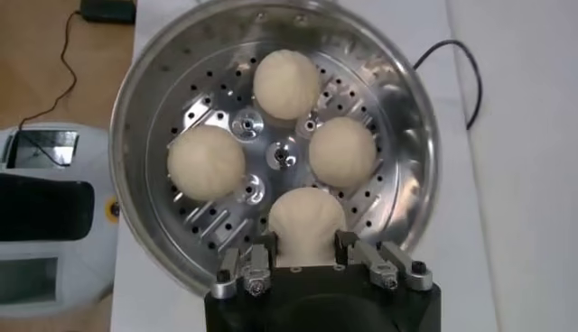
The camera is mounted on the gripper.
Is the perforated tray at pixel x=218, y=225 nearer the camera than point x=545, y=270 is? yep
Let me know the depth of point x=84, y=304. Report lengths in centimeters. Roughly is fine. 86 cm.
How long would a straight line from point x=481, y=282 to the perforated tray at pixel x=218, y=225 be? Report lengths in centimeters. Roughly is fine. approx 47 cm
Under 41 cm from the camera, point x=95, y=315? nope
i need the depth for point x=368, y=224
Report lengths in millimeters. Depth: 336 mm.
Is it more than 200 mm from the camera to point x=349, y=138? yep
